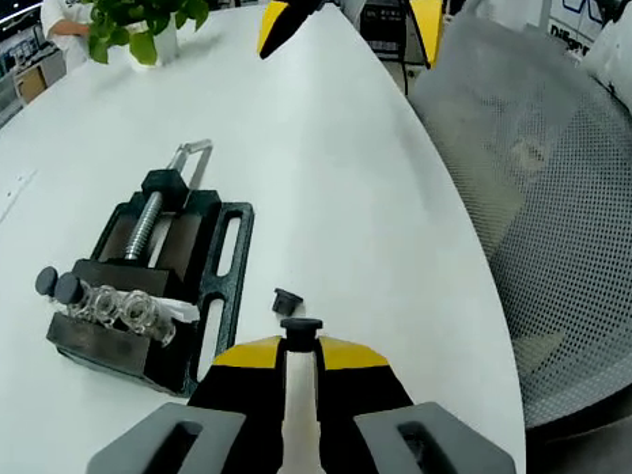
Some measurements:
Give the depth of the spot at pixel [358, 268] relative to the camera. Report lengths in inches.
7.8 in
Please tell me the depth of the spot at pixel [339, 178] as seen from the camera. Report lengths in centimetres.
25.7 cm
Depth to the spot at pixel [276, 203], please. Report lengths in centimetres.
23.7 cm
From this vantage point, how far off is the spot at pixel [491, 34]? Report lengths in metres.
0.229 m
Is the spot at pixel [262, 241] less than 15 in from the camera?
Yep
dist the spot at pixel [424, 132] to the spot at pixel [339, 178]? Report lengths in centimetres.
14.5 cm
